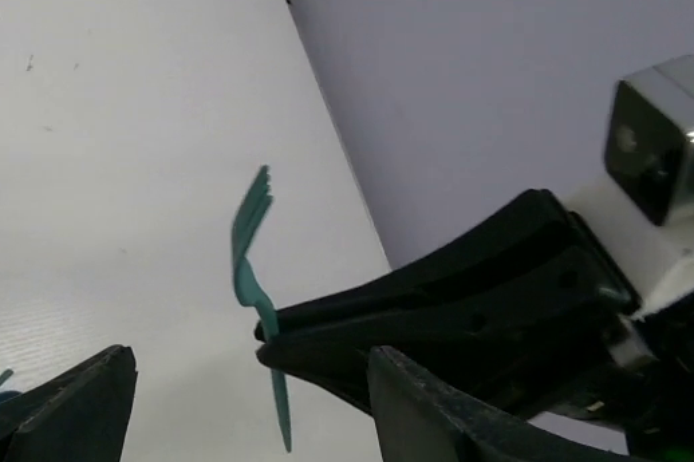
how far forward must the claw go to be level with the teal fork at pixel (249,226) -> Roughly 1.4 in
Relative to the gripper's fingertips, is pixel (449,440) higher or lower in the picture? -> Lower
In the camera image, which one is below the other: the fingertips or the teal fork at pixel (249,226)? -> The fingertips
